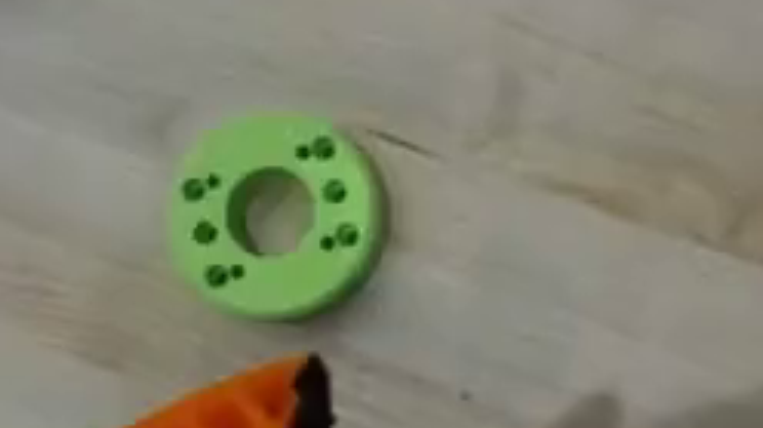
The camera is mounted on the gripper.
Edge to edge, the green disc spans 0.09 meters.
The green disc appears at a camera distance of 0.46 meters.
